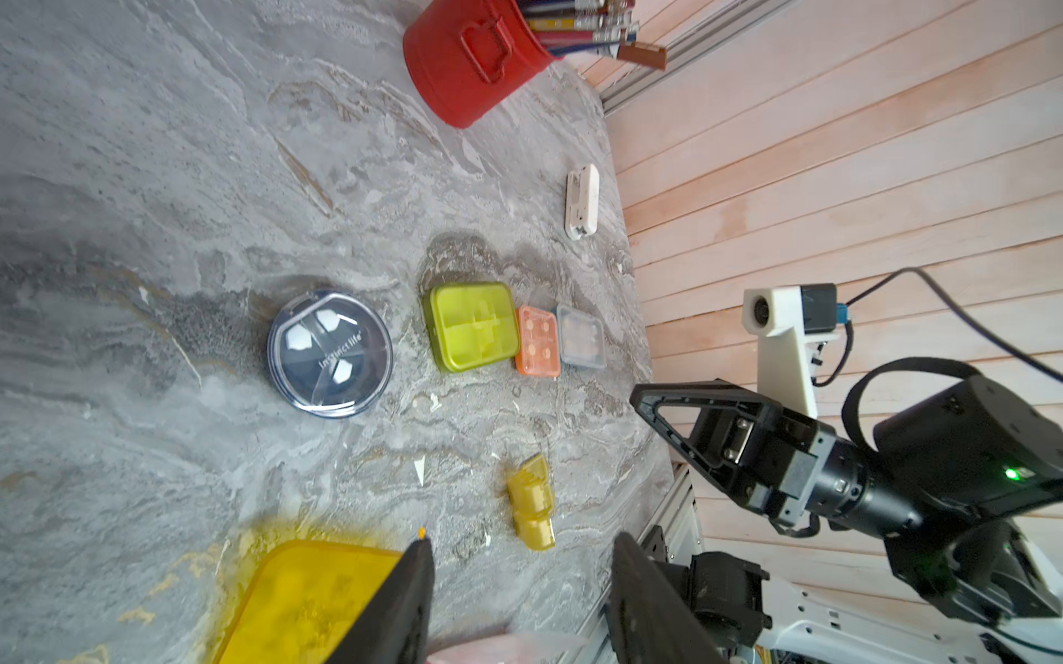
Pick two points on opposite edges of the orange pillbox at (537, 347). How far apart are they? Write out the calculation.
Real span ≈ 6.8 cm
Edges: (537, 309), (537, 376)
Span in pixels = 376 - 309 = 67 px
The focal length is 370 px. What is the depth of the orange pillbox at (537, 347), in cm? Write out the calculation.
Distance = focal length · real span / span in pixels = 370 · 6.8 / 67 = 37.6 cm
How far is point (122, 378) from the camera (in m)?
0.17
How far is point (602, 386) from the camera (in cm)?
52.9
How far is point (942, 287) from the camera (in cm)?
54.5
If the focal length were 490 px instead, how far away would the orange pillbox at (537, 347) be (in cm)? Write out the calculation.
Distance = focal length · real span / span in pixels = 490 · 6.8 / 67 = 49.7 cm
